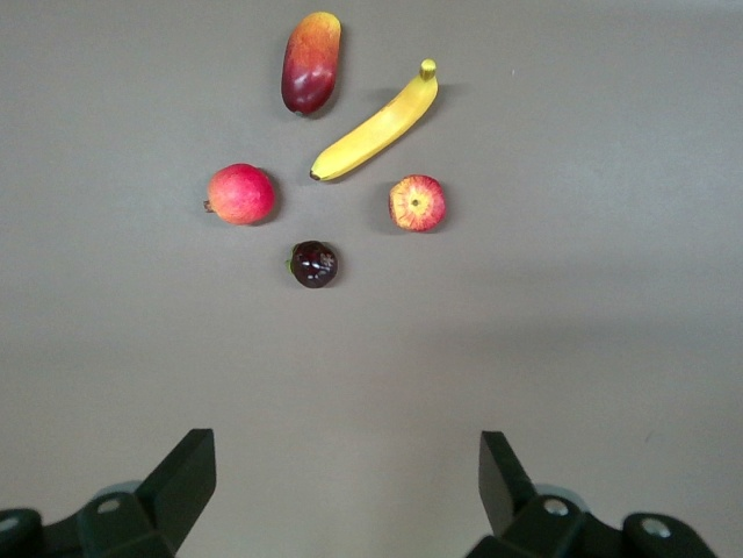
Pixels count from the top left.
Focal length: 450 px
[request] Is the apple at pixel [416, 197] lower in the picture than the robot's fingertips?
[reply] no
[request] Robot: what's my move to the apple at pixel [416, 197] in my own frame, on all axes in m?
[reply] right by 0.058 m, then up by 0.132 m, then forward by 0.384 m
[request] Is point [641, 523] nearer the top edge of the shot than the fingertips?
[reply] no
